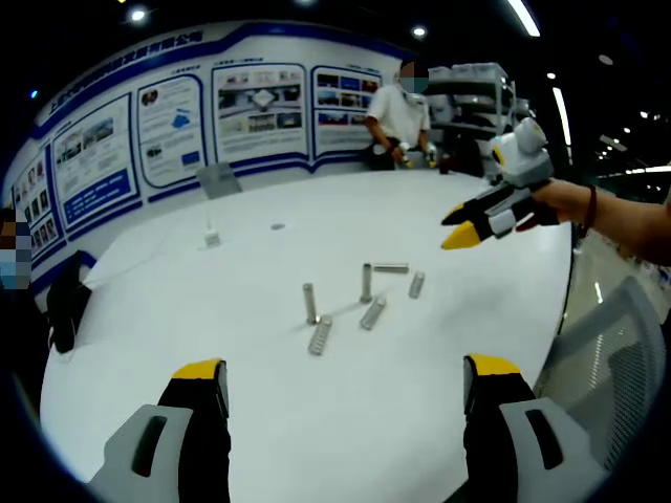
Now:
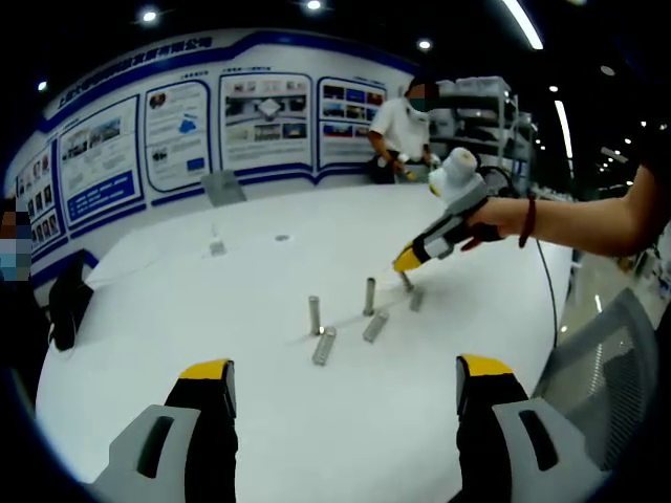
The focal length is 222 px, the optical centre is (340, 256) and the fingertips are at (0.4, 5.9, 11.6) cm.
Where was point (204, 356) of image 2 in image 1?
[198, 355]
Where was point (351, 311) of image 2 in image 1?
[348, 299]
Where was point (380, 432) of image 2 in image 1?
[379, 425]
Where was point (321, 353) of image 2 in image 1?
[318, 343]
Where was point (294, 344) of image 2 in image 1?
[289, 334]
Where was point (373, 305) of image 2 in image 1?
[370, 292]
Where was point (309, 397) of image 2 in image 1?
[306, 389]
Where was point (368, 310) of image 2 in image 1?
[365, 297]
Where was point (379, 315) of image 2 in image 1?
[376, 302]
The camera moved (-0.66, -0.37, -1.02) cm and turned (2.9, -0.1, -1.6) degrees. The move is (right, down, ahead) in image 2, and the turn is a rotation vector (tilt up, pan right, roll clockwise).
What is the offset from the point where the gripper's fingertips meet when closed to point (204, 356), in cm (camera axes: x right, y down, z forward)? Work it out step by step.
Same point in image 1: (198, 355)
Lens distortion: too large to triangulate
Estimated depth ≈ 22.7 cm
Right of the camera ≈ -17.5 cm
Down from the camera ≈ 12.9 cm
From the fingertips = (right, down, depth) - fingertips = (-17.5, 12.9, 22.7) - (0.4, 5.9, 11.6) = (-17.9, 7.0, 11.1) cm
Between the fingers? no
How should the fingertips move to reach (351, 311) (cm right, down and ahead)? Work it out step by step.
Same point in image 1: (348, 299)
Lens distortion: small
Without the rotation = (348, 299) rotated by (-2.9, 0.1, 1.6) degrees = (347, 311)
Parallax in x = 347 - 351 = -4 px, too small to triangulate
Estimated depth ≈ 32.1 cm
Right of the camera = (x - centre x) × depth / focal length = (351 - 340) × 32.1 / 222 = 1.6 cm
Down from the camera = (y - centre y) × depth / focal length = (311 - 256) × 32.1 / 222 = 8.0 cm
From the fingertips = (right, down, depth) - fingertips = (1.6, 8.0, 32.1) - (0.4, 5.9, 11.6) = (1.2, 2.1, 20.5) cm
Between the fingers? no
